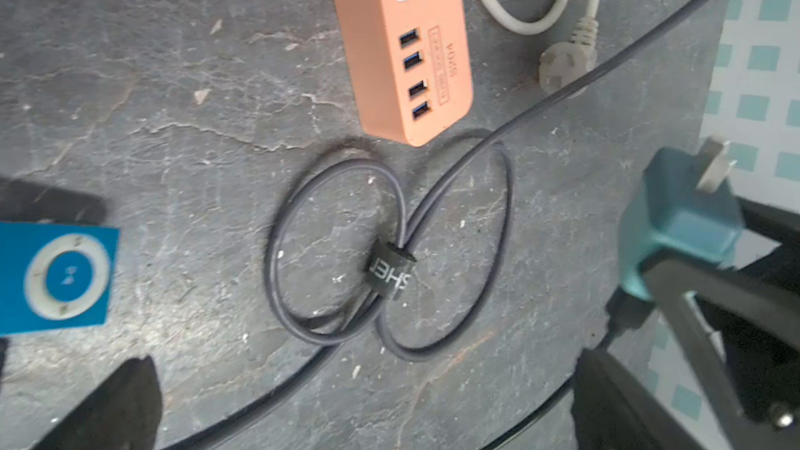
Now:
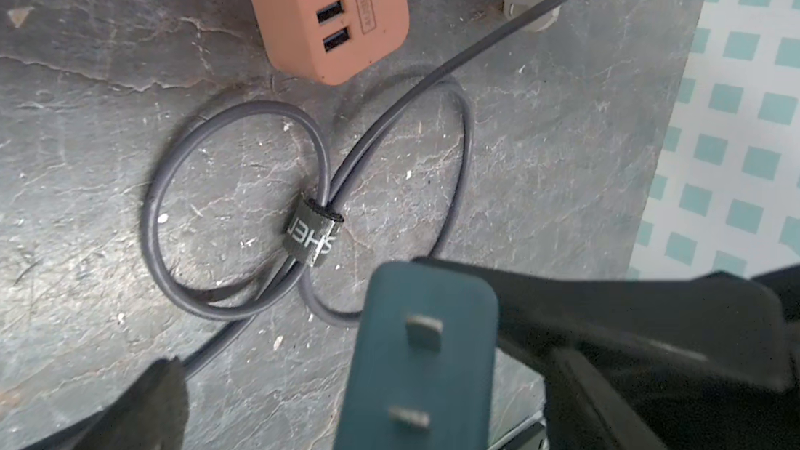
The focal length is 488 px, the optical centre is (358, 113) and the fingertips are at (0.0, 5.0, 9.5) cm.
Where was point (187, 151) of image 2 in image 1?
[302, 199]
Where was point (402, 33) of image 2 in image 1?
[467, 104]
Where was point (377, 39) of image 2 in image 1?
[449, 109]
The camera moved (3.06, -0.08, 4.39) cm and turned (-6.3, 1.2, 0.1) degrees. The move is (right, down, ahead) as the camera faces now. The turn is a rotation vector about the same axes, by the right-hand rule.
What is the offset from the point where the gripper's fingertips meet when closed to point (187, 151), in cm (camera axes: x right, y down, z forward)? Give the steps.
In image 1: (302, 199)
Lens distortion: small
Corrected for the turn = (302, 199) rotated by (6.3, -1.2, -0.1) degrees = (293, 145)
Disparity in x = 293 - 187 = 106 px
Pixels from centre = 293 - 358 = -65 px
Depth = (focal length * move right - pixels from centre * move ahead) / disparity = (488 * 3.06 - (-65) * 4.39) / 106 = (1493.28 - (-285.35)) / 106 = 1778.63 / 106 = 16.8 cm
Right of the camera = (x - centre x) * depth / focal length = (187 - 358) * 16.8 / 488 = -5.9 cm
Down from the camera = (y - centre y) * depth / focal length = (151 - 113) * 16.8 / 488 = 1.3 cm
From the fingertips = (right, down, depth) - fingertips = (-5.9, 1.3, 16.8) - (0.0, 5.0, 9.5) = (-5.9, -3.7, 7.3) cm
Would the fingertips close on that exact spot? no
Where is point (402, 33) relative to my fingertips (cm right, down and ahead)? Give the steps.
In image 1: (467, 104)
Lens distortion: small
Corrected for the turn = (467, 104) rotated by (6.3, -1.2, -0.1) degrees = (457, 50)
Disparity in x = 457 - 402 = 55 px
Pixels from centre = 457 - 358 = 99 px
Depth = (focal length * move right - pixels from centre * move ahead) / disparity = (488 * 3.06 - 99 * 4.39) / 55 = (1493.28 - 434.61) / 55 = 1058.67 / 55 = 19.2 cm
Right of the camera ~ 1.7 cm
Down from the camera ~ -3.0 cm
From the fingertips = (right, down, depth) - fingertips = (1.7, -3.0, 19.2) - (0.0, 5.0, 9.5) = (1.7, -8.0, 9.7) cm
Would the fingertips close on that exact spot? no
